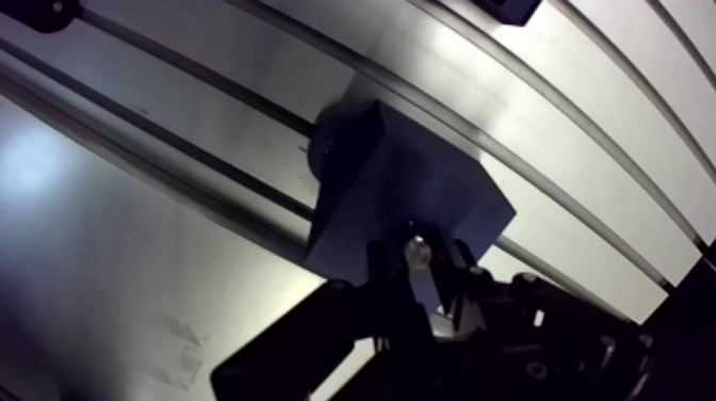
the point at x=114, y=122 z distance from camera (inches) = 10
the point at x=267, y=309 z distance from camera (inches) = 11
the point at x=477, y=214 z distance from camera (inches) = 7
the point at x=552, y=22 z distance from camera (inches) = 8
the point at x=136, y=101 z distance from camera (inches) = 9
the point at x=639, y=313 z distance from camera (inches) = 12
